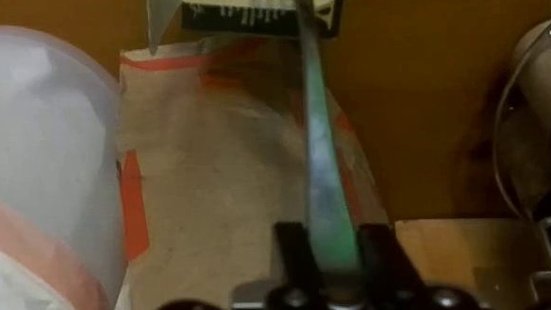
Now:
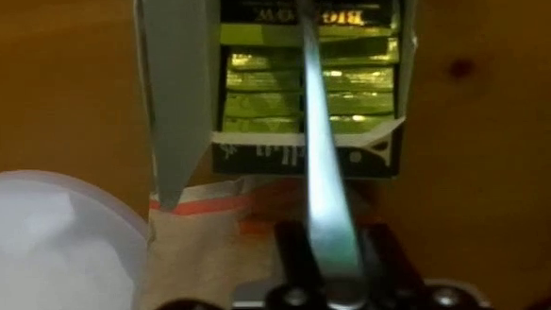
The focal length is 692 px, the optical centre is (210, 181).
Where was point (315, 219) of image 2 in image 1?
moved
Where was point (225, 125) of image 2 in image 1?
out of view
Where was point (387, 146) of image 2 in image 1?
[329, 11]
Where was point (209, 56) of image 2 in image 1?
out of view
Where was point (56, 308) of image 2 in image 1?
[42, 143]
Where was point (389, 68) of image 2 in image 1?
out of view
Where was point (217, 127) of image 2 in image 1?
out of view
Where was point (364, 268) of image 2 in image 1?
on the gripper
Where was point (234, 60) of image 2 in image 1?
out of view
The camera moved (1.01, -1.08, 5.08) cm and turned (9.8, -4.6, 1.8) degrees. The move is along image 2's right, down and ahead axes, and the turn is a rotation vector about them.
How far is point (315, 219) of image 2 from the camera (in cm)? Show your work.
In image 1: it moved, so can't triangulate
Estimated depth ≈ 16.6 cm
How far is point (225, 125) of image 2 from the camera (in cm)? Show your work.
In image 1: out of view, so can't triangulate
Estimated depth ≈ 27.5 cm
